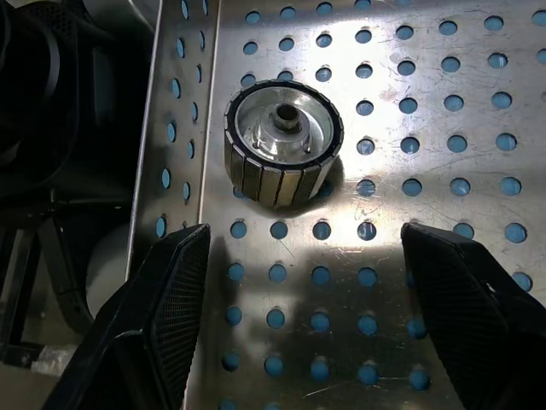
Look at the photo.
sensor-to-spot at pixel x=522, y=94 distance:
121 millimetres.
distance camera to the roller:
102 millimetres.
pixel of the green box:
Green box not visible.
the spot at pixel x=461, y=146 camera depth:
120 millimetres.
